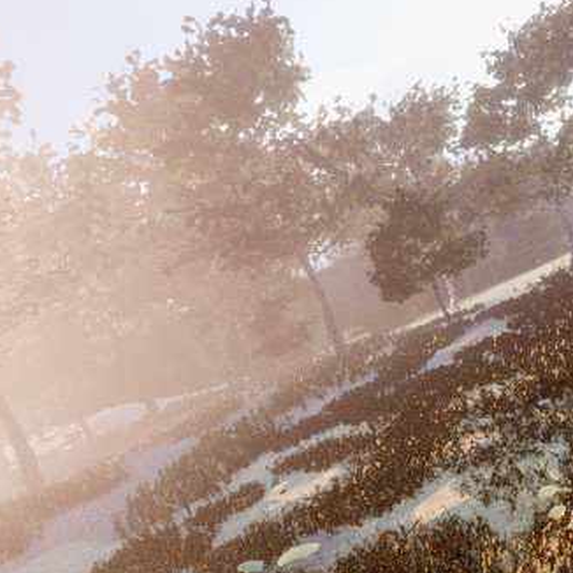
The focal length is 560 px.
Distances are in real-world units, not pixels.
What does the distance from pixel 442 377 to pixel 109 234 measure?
47.6 m

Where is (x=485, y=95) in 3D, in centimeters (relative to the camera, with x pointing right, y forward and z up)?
(1568, 4466, 1447)

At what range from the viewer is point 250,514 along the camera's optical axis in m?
16.2

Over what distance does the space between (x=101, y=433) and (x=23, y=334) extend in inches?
717

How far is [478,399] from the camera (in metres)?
16.8

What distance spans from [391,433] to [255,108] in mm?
33366

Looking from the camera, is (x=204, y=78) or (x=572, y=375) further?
(x=204, y=78)

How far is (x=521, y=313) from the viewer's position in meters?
27.2

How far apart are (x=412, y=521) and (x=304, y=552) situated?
184 inches

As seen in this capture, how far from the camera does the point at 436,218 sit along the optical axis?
105 feet

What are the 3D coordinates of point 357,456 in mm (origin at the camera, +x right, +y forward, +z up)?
(2081, 15726, -4970)

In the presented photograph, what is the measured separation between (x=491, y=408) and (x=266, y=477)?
8.99m

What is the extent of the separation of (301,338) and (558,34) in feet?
102

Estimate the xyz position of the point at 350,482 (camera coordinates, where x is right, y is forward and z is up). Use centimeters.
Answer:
(176, 1473, -540)

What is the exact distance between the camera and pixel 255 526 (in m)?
14.2

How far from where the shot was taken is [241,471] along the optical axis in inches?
943

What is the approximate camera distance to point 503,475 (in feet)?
33.7

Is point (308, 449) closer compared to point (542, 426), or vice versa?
point (542, 426)

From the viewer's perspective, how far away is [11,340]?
231 ft

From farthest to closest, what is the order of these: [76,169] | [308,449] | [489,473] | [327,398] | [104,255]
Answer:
1. [76,169]
2. [104,255]
3. [327,398]
4. [308,449]
5. [489,473]

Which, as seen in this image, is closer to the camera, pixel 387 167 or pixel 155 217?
pixel 387 167

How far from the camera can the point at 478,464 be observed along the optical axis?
36.9ft

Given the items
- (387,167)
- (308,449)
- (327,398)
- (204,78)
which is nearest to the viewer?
(308,449)
